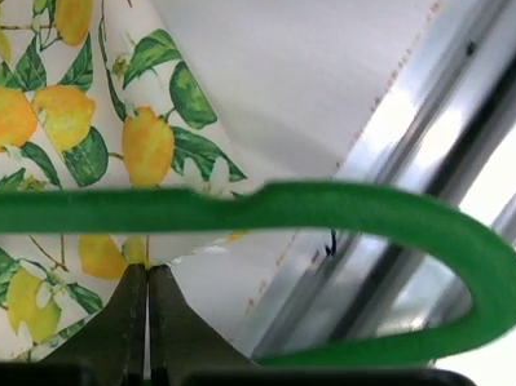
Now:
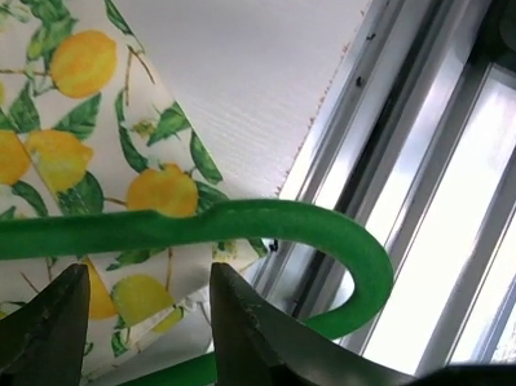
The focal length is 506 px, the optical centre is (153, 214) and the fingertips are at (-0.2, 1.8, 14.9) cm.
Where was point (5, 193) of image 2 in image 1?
[15, 154]
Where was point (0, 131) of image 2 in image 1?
[8, 89]
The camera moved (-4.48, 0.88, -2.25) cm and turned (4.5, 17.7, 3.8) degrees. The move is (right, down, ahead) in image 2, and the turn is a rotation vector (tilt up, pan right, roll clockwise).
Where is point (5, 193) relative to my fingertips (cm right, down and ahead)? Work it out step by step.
Same point in image 1: (15, 154)
Lens distortion: small
Corrected for the turn = (15, 154) rotated by (-4.5, -17.7, -3.8) degrees = (-177, 205)
Parallax in x = -177 - 5 = -182 px
Pixels from centre = -177 - 153 = -330 px
Depth = (focal length * move right - pixels from centre * move ahead) / parallax = (506 * (-4.48) - (-330) * (-2.25)) / (-182) = (-2266.88 - 742.5) / (-182) = -3009.38 / (-182) = 16.5 cm
Right of the camera = (x - centre x) * depth / focal length = (5 - 153) * 16.5 / 506 = -4.8 cm
Down from the camera = (y - centre y) * depth / focal length = (193 - 214) * 16.5 / 506 = -0.7 cm
Offset = (right, down, depth) - fingertips = (-4.8, -0.7, 16.5) - (-0.2, 1.8, 14.9) = (-4.6, -2.5, 1.6) cm
Is that point where the fingertips would close? no
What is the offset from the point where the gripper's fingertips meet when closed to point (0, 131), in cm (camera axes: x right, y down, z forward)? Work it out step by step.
Same point in image 1: (8, 89)
Lens distortion: small
Corrected for the turn = (8, 89) rotated by (-4.5, -17.7, -3.8) degrees = (-188, 132)
Parallax in x = -188 - 0 = -188 px
Pixels from centre = -188 - 153 = -341 px
Depth = (focal length * move right - pixels from centre * move ahead) / parallax = (506 * (-4.48) - (-341) * (-2.25)) / (-188) = (-2266.88 - 767.25) / (-188) = -3034.13 / (-188) = 16.1 cm
Right of the camera = (x - centre x) * depth / focal length = (0 - 153) * 16.1 / 506 = -4.9 cm
Down from the camera = (y - centre y) * depth / focal length = (131 - 214) * 16.1 / 506 = -2.6 cm
Offset = (right, down, depth) - fingertips = (-4.9, -2.6, 16.1) - (-0.2, 1.8, 14.9) = (-4.7, -4.4, 1.2) cm
Is that point where the fingertips would close? no
